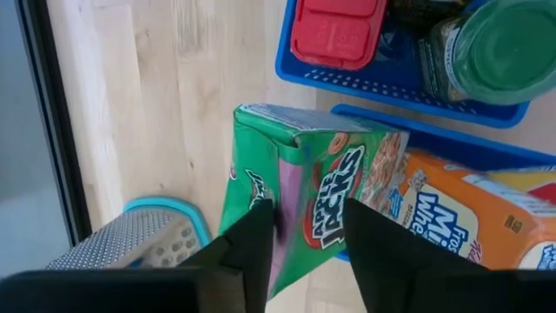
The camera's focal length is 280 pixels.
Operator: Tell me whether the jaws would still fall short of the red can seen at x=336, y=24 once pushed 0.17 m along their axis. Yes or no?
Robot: No.
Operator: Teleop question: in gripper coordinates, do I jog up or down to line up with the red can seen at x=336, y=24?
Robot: Up.
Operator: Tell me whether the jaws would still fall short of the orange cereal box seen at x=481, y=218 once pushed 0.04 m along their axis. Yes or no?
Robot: No.
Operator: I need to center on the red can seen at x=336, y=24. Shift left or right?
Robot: Right.
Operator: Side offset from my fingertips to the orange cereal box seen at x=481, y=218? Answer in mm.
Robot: 83 mm to the right.
